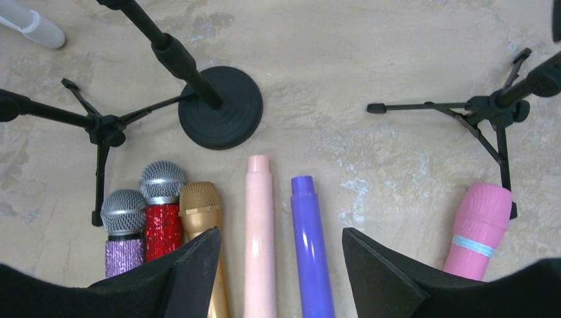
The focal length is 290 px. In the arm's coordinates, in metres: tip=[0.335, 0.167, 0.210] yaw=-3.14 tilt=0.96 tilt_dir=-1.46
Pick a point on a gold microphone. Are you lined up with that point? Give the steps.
Gold microphone: pixel (199, 197)
Going straight down, the gripper lands at: (305, 229)
Offset right in the picture ≈ -0.115 m
Offset up in the picture ≈ 0.035 m
Picture right, in the arm's axes = (cos(yaw), sin(yaw)) = (cos(-3.14), sin(-3.14)) = (-1.000, -0.002)
Picture up, in the arm's axes = (-sin(yaw), cos(yaw)) = (0.002, -1.000)
Move = offset right × picture right + offset up × picture up = -0.115 × (-1.000, -0.002) + 0.035 × (0.002, -1.000) = (0.115, -0.035) m
Target = tip + move = (0.335, 0.167) + (0.115, -0.035) = (0.450, 0.132) m
Length of the move = √(0.115² + (-0.035)²) = 0.120 m
Lined up (within 0.02 m)? 0.120 ≥ 0.02, so no
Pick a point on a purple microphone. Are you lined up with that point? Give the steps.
Purple microphone: pixel (316, 297)
Going straight down, the gripper lands at: (305, 229)
Offset right in the picture ≈ 0.010 m
Offset up in the picture ≈ -0.068 m
Picture right, in the arm's axes = (cos(yaw), sin(yaw)) = (cos(-3.14), sin(-3.14)) = (-1.000, -0.002)
Picture up, in the arm's axes = (-sin(yaw), cos(yaw)) = (0.002, -1.000)
Move = offset right × picture right + offset up × picture up = 0.010 × (-1.000, -0.002) + (-0.068) × (0.002, -1.000) = (-0.010, 0.068) m
Target = tip + move = (0.335, 0.167) + (-0.010, 0.068) = (0.325, 0.235) m
Length of the move = √((-0.010)² + 0.068²) = 0.069 m
Lined up (within 0.02 m)? 0.069 ≥ 0.02, so no
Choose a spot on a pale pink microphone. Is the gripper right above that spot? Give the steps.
Pale pink microphone: pixel (483, 211)
Going straight down, the gripper lands at: (305, 229)
Offset right in the picture ≈ 0.177 m
Offset up in the picture ≈ 0.016 m
Picture right, in the arm's axes = (cos(yaw), sin(yaw)) = (cos(-3.14), sin(-3.14)) = (-1.000, -0.002)
Picture up, in the arm's axes = (-sin(yaw), cos(yaw)) = (0.002, -1.000)
Move = offset right × picture right + offset up × picture up = 0.177 × (-1.000, -0.002) + 0.016 × (0.002, -1.000) = (-0.177, -0.016) m
Target = tip + move = (0.335, 0.167) + (-0.177, -0.016) = (0.158, 0.151) m
Length of the move = √((-0.177)² + (-0.016)²) = 0.178 m
Lined up (within 0.02 m)? 0.178 ≥ 0.02, so no
